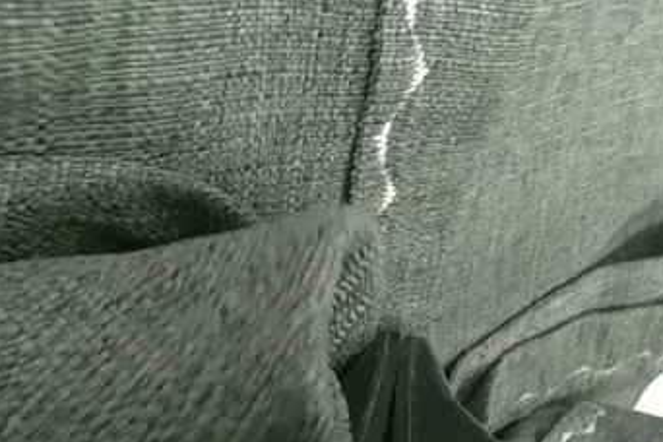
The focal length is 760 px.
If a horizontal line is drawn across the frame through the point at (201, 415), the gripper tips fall above it.
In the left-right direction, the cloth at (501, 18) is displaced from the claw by 2 cm right.
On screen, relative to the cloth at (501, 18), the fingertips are lower.
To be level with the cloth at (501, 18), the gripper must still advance 4 cm.
